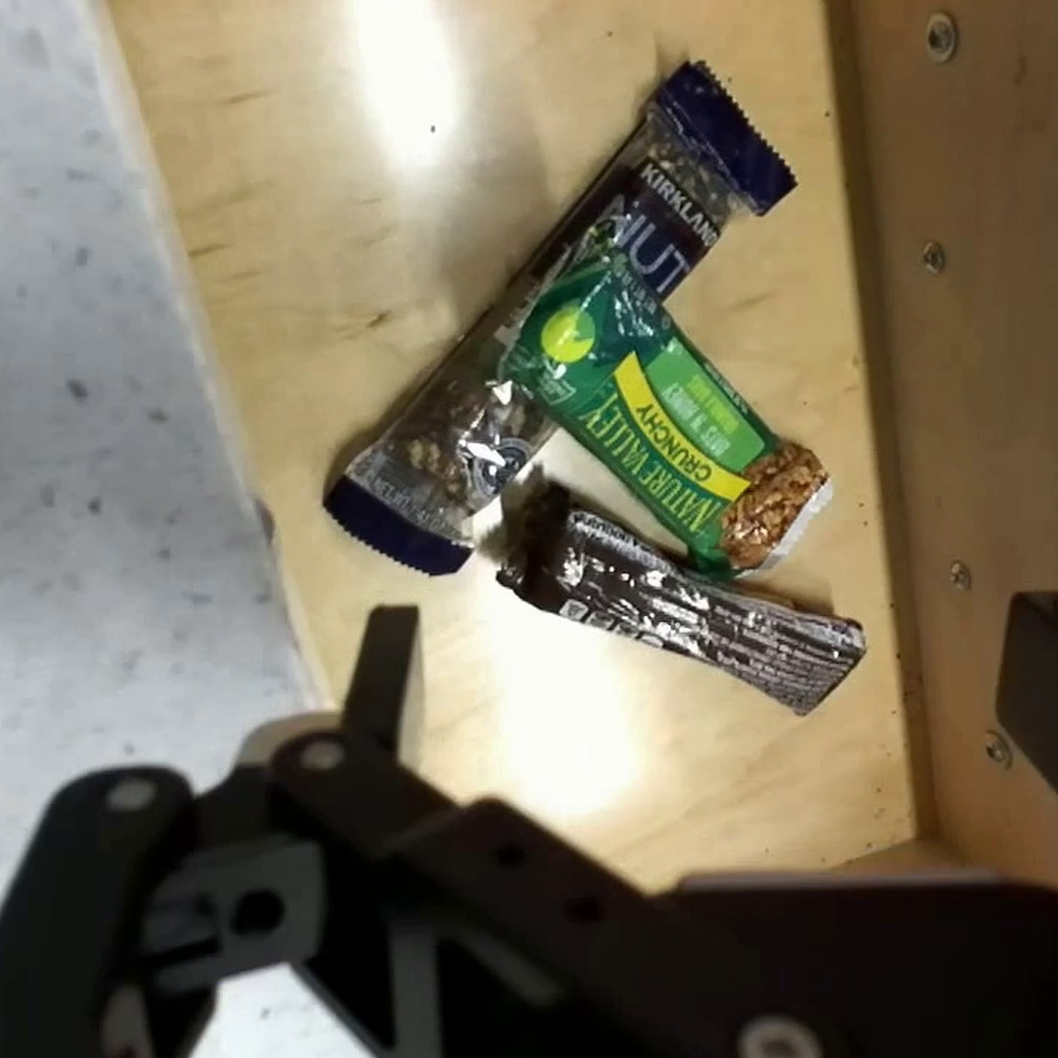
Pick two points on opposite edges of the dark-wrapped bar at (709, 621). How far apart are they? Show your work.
True span ≈ 12.1 cm
Edge pixels: (503, 525), (841, 682)
Span in the image = √((841 - 503)² + (682 - 525)²) = 373 px
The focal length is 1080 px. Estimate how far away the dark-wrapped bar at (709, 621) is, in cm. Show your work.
Depth = focal length × true span / span in the image = 1080 × 12.1 / 373 = 35.0 cm
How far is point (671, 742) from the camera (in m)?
0.37
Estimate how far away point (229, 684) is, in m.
0.17
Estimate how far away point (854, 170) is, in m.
0.33
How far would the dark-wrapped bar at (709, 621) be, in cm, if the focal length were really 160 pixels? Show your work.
Depth = focal length × true span / span in the image = 160 × 12.1 / 373 = 5.2 cm
